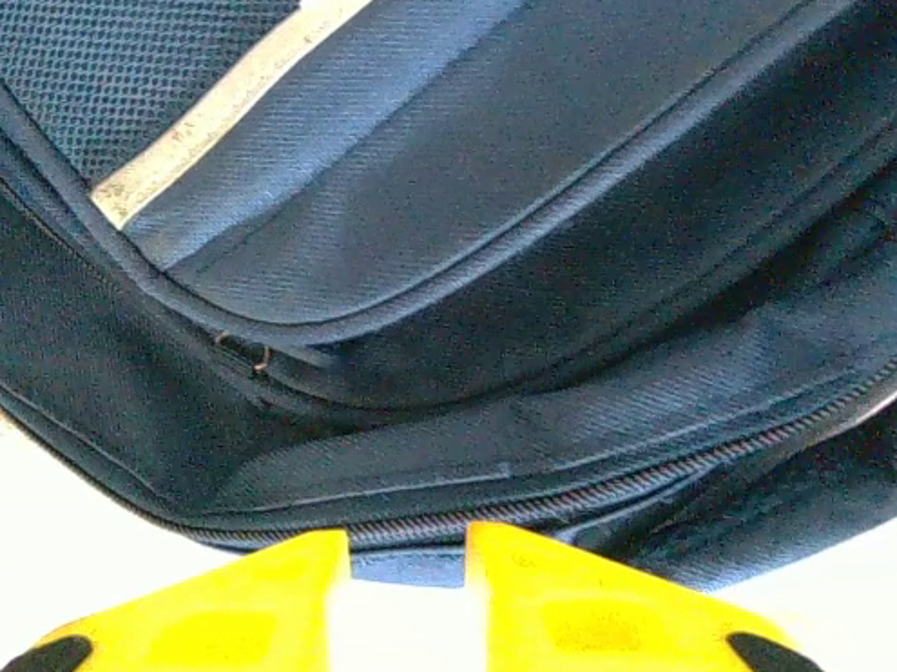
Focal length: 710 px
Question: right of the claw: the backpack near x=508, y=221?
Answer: yes

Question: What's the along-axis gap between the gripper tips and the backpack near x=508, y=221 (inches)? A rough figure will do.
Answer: ~2 in

